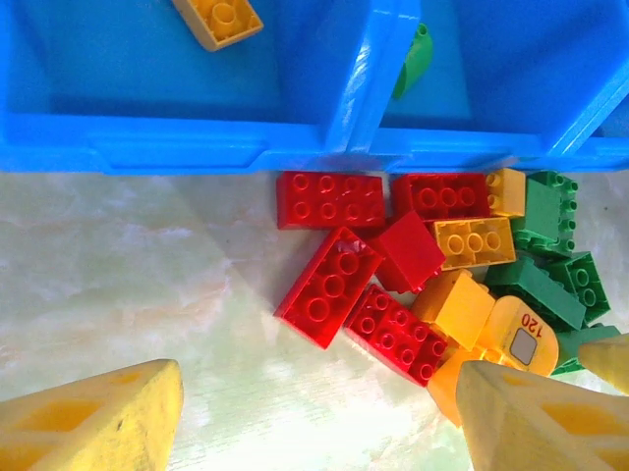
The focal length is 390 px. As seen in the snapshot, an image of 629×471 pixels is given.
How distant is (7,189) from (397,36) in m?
0.196

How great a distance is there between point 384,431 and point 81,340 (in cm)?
18.1

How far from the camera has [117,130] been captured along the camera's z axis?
157 millimetres

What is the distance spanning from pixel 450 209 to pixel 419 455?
0.161m

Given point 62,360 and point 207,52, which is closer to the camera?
point 62,360

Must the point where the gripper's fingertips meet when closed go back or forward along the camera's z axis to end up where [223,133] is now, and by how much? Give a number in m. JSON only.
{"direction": "forward", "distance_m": 0.078}

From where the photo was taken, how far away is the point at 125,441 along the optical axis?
0.064 metres

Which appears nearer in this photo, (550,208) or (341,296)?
(341,296)

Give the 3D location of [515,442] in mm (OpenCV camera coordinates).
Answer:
(38, 39, 72)

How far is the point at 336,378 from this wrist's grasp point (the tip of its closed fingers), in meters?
0.150

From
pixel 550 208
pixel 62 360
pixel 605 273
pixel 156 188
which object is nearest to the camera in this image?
pixel 62 360

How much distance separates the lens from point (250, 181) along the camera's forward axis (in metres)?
0.232

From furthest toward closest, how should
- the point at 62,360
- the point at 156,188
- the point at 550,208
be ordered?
the point at 550,208 → the point at 156,188 → the point at 62,360

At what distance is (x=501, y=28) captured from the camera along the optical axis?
26.9cm

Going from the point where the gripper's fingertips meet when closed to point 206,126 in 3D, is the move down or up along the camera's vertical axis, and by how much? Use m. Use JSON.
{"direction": "up", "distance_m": 0.078}

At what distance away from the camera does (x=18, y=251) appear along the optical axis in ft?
0.610

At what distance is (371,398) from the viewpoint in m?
0.239

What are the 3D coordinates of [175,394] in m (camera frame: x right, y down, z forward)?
(-0.032, 0.037, 0.088)

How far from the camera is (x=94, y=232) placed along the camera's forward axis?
19.9cm

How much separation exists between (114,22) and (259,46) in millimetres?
83

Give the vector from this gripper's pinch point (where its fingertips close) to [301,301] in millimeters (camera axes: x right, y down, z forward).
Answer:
(-8, 7, 118)

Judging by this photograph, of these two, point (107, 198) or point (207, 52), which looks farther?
point (207, 52)

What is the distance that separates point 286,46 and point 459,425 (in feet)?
0.858

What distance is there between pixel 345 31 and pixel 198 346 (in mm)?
171

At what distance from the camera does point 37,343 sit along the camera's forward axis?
184 millimetres

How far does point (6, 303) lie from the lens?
0.596 feet

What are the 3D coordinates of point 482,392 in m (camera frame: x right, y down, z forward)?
(0.037, 0.034, 0.084)
